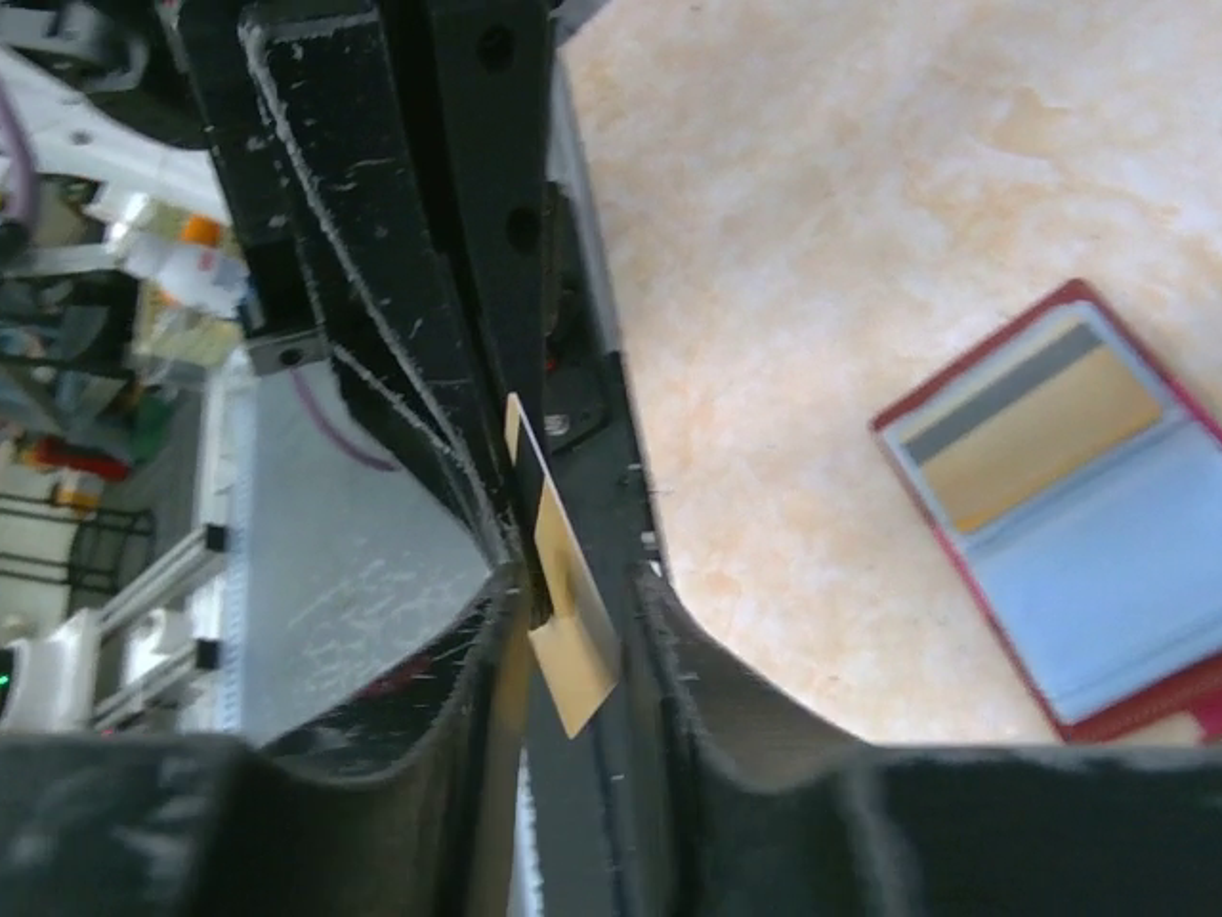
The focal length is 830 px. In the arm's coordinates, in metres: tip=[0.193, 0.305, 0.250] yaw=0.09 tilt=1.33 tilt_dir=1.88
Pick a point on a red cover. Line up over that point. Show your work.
Red cover: at (1207, 688)
Spot straight below the gripper: (996, 692)
Gap right in the image ≈ 0.069 m
Gap up in the image ≈ -0.005 m
Image right, in the arm's axes = (cos(yaw), sin(yaw)) = (cos(0.09), sin(0.09)) = (0.996, 0.090)
Image up, in the arm's axes = (-sin(yaw), cos(yaw)) = (-0.090, 0.996)
Move = gap right × image right + gap up × image up = 0.069 × (0.996, 0.090) + (-0.005) × (-0.090, 0.996) = (0.069, 0.001) m
Target = tip + move = (0.193, 0.305) + (0.069, 0.001) = (0.262, 0.306) m
Length of the move = √(0.069² + 0.001²) = 0.069 m
Lined up already (within 0.02 m)? 0.069 ≥ 0.02, so no
